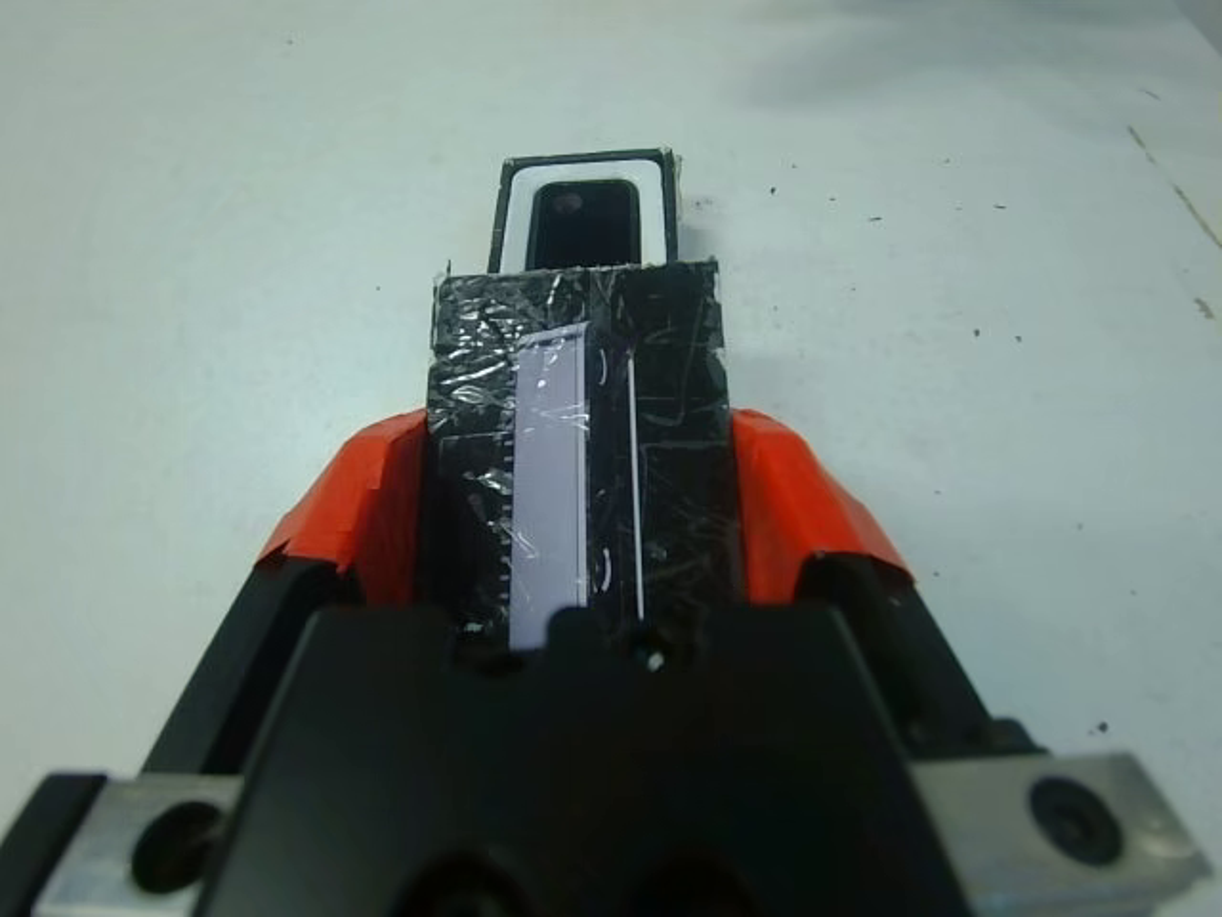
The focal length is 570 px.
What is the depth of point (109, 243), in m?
0.244
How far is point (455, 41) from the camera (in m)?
0.272
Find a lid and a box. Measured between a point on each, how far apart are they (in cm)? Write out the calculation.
Lid: pixel (571, 438), depth: about 11.0 cm
Box: pixel (512, 193), depth: about 16.6 cm
Offset across the image: about 7.7 cm
Depth offset = 16.6 - 11.0 = 5.6 cm
Straight-line distance = sqrt(offset across the image^2 + depth offset^2) = sqrt(7.7^2 + 5.6^2) = 9.5 cm
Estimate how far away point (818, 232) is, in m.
0.182
